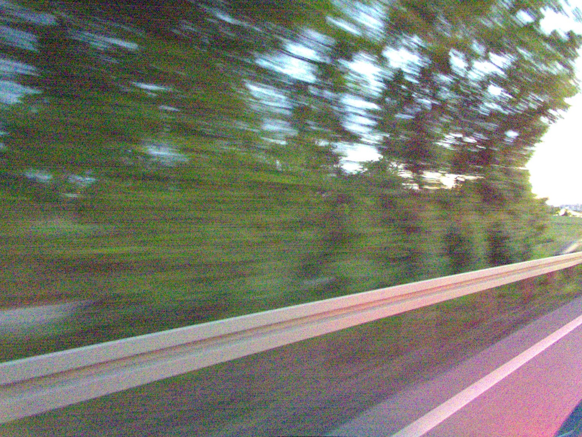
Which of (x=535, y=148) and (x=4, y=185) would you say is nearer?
(x=4, y=185)

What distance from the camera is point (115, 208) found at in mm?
4750

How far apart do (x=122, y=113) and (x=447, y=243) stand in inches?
325

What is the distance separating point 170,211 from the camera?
4585 millimetres

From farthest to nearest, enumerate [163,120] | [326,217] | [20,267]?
[326,217] > [163,120] > [20,267]

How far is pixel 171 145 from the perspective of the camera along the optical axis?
4545mm

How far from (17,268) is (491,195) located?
11.8m

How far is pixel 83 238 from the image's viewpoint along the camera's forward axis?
3.99 m

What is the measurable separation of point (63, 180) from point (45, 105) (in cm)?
76

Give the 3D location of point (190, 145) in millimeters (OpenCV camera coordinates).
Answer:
(-1306, -914, 4798)

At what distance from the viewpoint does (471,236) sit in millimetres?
9272

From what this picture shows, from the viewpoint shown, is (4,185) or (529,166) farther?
(529,166)

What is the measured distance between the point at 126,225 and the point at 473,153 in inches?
441

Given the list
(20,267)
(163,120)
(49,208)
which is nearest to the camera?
(20,267)

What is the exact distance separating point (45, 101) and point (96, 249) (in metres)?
1.72

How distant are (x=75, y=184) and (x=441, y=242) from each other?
25.3ft

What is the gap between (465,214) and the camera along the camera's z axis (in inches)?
395

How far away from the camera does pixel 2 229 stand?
3770mm

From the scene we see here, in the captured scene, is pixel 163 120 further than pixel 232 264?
No

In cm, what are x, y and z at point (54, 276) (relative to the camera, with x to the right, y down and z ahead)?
(-259, 61, 411)

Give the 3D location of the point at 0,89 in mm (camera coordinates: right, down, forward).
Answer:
(-2941, -1263, 3811)

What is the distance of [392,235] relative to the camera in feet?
25.5

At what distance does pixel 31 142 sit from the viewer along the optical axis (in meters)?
4.27
